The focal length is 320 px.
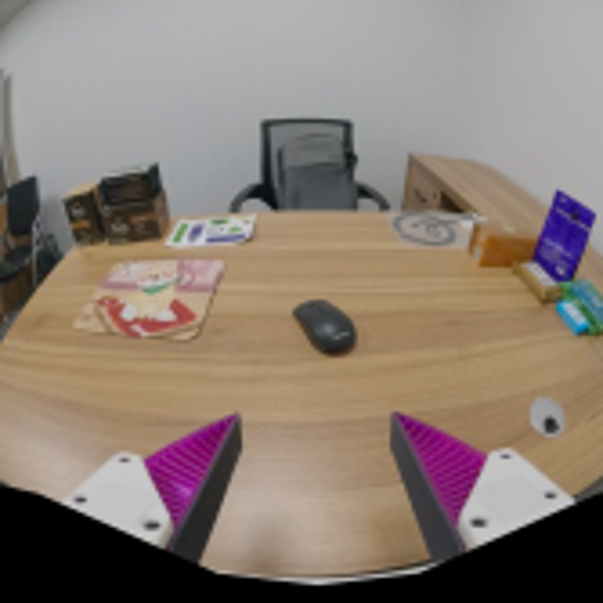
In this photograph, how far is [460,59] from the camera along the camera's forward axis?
122.8cm

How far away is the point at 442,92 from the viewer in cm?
139.0

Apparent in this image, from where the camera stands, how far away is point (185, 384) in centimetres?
37.9

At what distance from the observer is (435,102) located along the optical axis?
144.1 cm

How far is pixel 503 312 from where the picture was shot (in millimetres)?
477

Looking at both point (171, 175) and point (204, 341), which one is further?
point (171, 175)

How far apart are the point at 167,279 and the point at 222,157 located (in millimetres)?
1409

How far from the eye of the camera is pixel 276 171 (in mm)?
1337

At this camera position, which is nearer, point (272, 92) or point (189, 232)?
point (189, 232)

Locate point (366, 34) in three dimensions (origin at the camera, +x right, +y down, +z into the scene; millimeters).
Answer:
(325, -1442, 1205)

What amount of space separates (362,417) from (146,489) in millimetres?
301

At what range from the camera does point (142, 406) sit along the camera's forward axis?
349 mm

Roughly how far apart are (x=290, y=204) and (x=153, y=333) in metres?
0.93

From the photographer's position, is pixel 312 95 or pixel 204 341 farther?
pixel 312 95

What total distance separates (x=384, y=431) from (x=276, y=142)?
1.31 m

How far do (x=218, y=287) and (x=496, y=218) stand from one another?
78.9 centimetres

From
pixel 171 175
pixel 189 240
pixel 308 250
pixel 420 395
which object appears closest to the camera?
pixel 420 395

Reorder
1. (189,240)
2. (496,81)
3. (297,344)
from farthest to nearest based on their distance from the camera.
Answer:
1. (496,81)
2. (189,240)
3. (297,344)

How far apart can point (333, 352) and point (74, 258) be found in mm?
674

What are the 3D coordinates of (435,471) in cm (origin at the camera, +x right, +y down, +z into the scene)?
(5.0, 6.5, 10.0)

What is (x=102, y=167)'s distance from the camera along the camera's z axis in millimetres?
1639

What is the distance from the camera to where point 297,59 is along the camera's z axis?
132.4 centimetres

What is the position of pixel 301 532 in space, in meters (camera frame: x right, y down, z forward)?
(-0.003, 0.221, 0.242)
